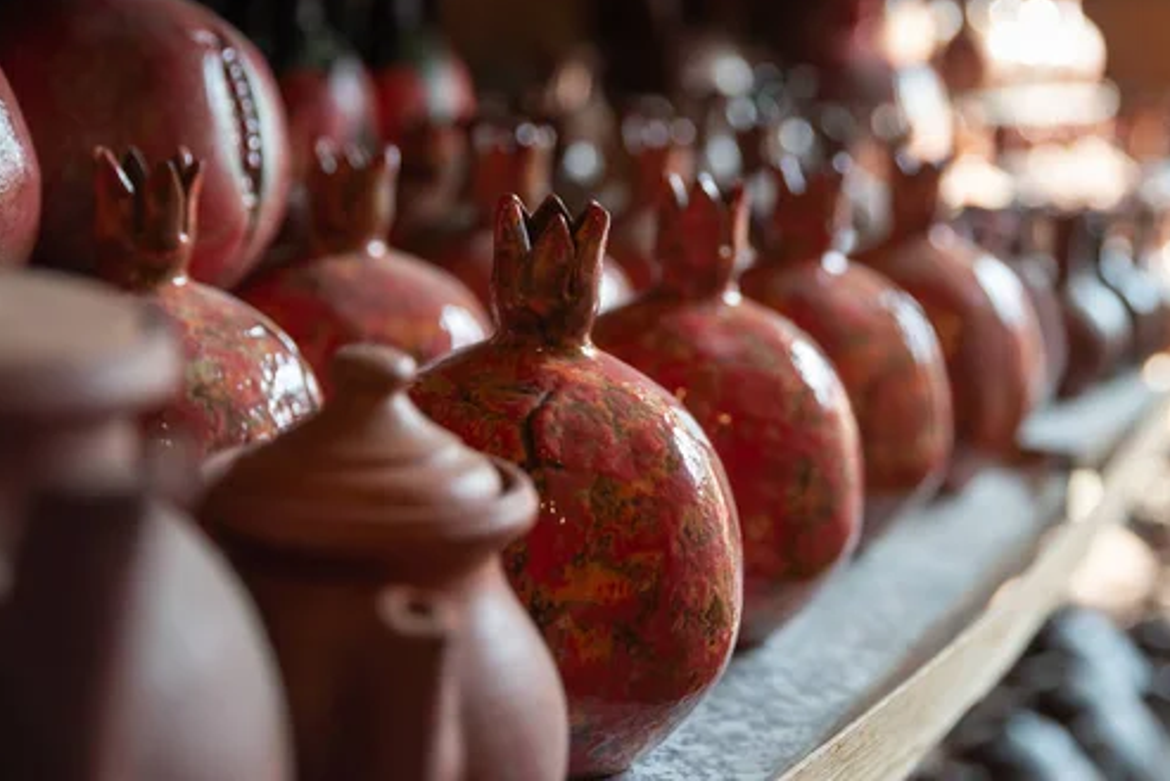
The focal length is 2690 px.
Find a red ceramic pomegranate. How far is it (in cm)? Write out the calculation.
Location: (599, 492)
Endpoints: (509, 198), (665, 734)
Apparent size = √((665 − 509)² + (734 − 198)²) = 558 px
Physical size ≈ 13.0 cm
Depth = focal length × physical size / apparent size = 2690 × 13.0 / 558 = 62.7 cm
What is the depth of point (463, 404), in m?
0.622
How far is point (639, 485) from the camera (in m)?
0.619
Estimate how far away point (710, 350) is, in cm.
75.2
